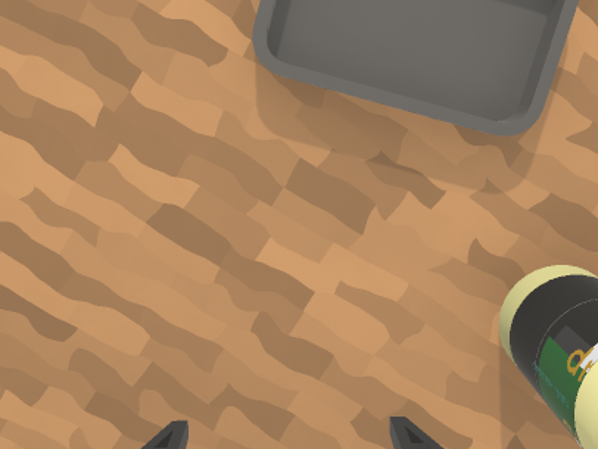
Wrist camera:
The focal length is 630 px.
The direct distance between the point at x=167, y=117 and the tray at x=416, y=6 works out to 11.6 centimetres.
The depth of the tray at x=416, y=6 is 25.7 centimetres.
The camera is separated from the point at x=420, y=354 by 29.4 centimetres.
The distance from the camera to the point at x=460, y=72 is 26.3 centimetres.
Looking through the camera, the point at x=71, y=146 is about 27.2 centimetres away.
